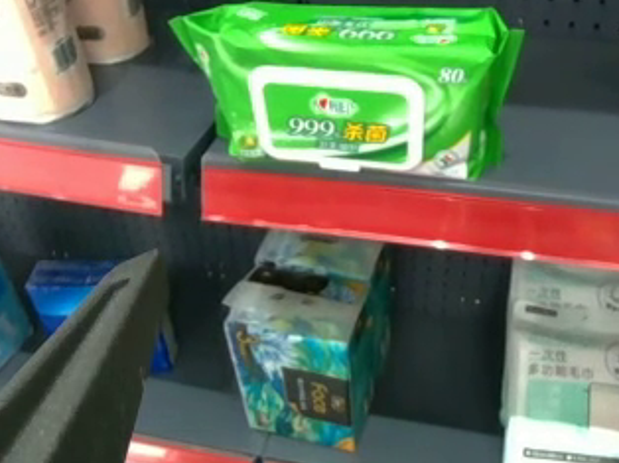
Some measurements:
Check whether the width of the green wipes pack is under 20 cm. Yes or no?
yes
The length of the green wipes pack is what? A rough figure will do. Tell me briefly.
Around 19 cm, longest side.
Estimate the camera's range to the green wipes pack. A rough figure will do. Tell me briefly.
40 cm.
